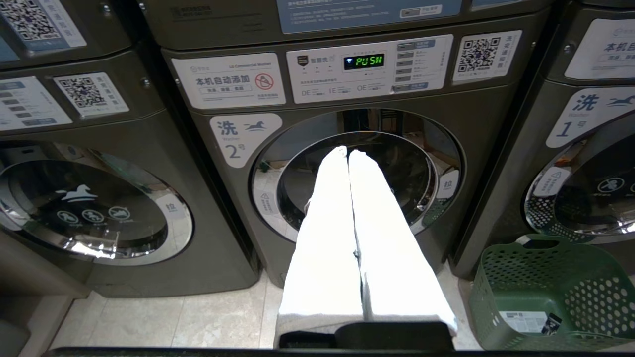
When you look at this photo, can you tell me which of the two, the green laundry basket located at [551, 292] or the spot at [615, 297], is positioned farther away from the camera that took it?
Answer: the green laundry basket located at [551, 292]
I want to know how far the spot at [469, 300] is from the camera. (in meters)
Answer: about 1.149 metres
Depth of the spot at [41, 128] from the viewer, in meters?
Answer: about 0.671 metres
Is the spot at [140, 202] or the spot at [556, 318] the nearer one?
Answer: the spot at [140, 202]
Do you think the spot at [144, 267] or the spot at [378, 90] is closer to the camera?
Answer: the spot at [378, 90]
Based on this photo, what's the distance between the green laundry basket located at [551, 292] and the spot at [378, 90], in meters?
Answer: about 1.064 metres
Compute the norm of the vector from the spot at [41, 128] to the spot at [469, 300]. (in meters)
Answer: about 1.320 metres
